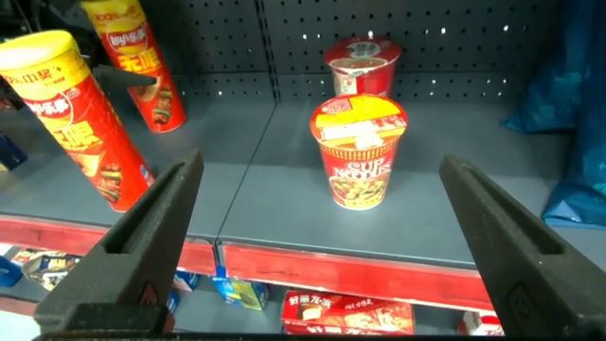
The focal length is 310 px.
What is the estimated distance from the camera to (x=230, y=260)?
36.1cm

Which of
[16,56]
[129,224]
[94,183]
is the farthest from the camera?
[94,183]

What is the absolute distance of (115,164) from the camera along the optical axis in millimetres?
372

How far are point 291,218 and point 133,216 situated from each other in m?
0.291

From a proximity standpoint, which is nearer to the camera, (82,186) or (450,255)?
(450,255)

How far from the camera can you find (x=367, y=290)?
12.99 inches

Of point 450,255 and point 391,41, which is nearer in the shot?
point 450,255

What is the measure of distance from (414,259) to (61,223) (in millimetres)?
454

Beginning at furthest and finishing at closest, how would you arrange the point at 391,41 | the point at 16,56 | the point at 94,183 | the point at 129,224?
the point at 391,41
the point at 94,183
the point at 16,56
the point at 129,224

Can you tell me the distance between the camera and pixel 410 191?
378 millimetres

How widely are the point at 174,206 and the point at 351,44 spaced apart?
0.462 metres

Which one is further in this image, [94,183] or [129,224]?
[94,183]

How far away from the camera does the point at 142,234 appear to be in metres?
0.085

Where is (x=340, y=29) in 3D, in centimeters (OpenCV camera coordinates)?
(6.1, -22.1, 48.9)

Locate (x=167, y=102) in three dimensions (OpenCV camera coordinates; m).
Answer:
(-0.223, -0.110, 0.512)

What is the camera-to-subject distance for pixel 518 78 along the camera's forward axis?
46.7 centimetres

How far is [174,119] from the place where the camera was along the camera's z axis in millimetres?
533

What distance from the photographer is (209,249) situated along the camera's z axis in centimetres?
36.1

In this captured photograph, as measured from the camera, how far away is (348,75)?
0.447m

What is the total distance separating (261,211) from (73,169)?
341mm

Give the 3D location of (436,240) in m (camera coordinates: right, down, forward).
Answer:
(0.141, 0.075, 0.326)

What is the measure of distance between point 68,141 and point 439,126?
1.571 feet

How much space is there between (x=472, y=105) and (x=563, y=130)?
12.4cm
